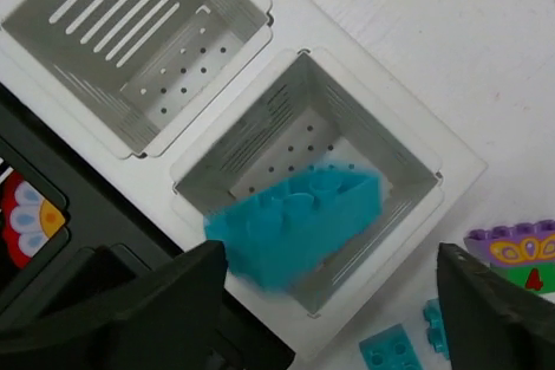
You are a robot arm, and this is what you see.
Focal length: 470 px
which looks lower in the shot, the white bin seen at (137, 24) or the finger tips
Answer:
the finger tips
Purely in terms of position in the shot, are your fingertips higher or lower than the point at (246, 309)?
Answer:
higher
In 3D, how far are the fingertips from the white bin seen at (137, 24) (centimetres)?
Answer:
18.1
